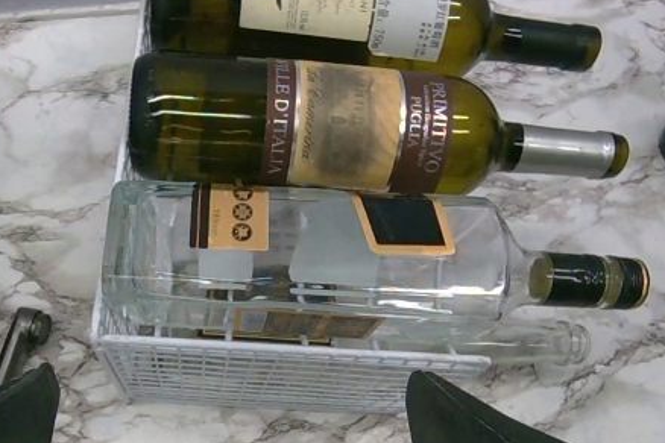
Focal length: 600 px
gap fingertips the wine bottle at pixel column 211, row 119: 20cm
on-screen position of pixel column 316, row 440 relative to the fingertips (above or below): below
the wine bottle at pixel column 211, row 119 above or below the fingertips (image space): above
